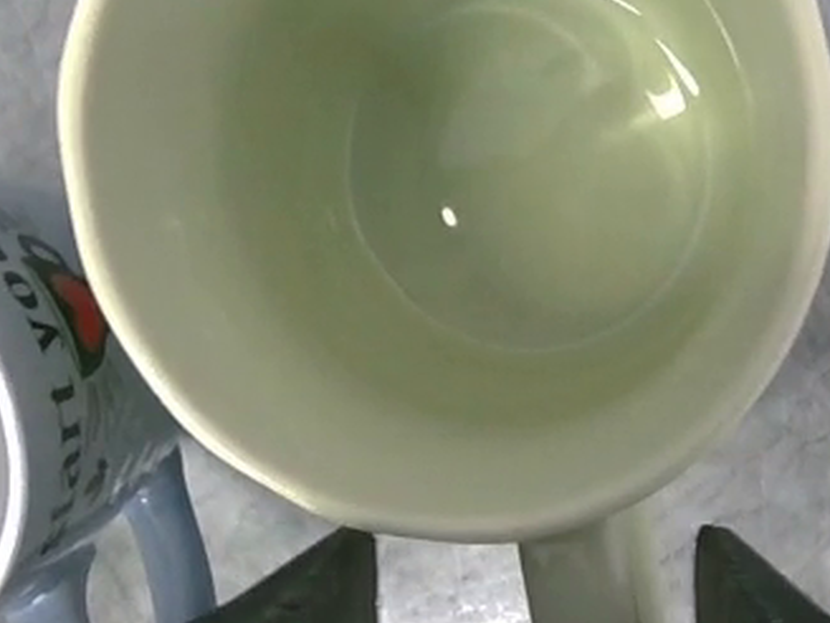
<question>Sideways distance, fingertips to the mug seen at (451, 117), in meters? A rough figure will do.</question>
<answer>left by 0.02 meters</answer>
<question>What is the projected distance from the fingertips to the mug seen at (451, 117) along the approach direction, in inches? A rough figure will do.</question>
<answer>roughly 3 inches</answer>
